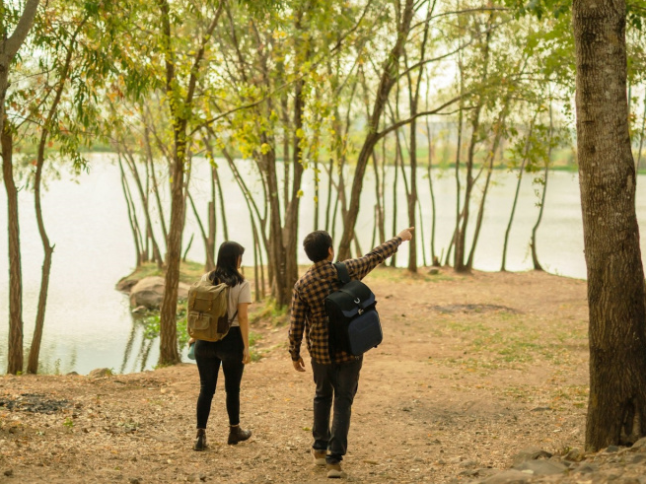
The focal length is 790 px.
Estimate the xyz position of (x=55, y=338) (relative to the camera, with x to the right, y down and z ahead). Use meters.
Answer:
(-6.81, 2.46, 19.80)

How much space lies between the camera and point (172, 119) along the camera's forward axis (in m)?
11.4

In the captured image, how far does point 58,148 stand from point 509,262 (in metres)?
27.0

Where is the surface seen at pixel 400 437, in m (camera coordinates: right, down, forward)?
(0.71, 1.78, 7.18)

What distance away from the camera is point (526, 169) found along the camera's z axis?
1990 centimetres

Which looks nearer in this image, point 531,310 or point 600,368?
point 600,368

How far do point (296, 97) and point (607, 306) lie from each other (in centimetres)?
967

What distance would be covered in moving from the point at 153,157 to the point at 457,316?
659 inches

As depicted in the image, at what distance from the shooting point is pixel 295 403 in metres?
8.69

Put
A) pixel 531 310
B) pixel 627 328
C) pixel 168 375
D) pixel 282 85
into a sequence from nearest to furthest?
pixel 627 328 < pixel 168 375 < pixel 282 85 < pixel 531 310

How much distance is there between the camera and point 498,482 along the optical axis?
4.73 m

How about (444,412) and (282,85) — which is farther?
(282,85)

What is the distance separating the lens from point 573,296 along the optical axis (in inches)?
790

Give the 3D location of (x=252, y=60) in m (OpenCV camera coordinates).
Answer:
(-1.43, -3.69, 15.94)

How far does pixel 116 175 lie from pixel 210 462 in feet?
243

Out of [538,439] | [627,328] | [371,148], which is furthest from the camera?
[371,148]

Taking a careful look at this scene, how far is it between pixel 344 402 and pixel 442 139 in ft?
73.7

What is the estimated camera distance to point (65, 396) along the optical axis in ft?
28.2

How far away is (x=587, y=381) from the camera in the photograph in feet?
31.7

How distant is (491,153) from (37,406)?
65.8 ft

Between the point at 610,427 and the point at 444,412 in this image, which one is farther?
the point at 444,412

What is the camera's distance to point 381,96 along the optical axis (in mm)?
14725

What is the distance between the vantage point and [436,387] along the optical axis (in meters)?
9.48
